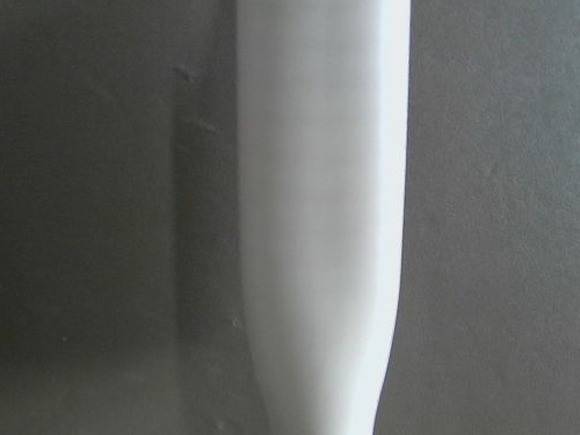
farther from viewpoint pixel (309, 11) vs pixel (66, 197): pixel (66, 197)
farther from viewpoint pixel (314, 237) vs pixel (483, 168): pixel (483, 168)
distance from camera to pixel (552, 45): 20.4cm
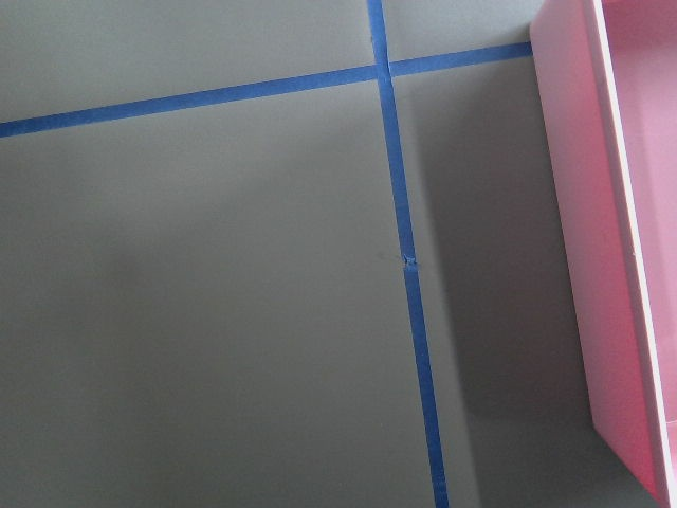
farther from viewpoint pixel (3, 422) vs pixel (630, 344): pixel (3, 422)
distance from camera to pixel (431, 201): 35.2cm
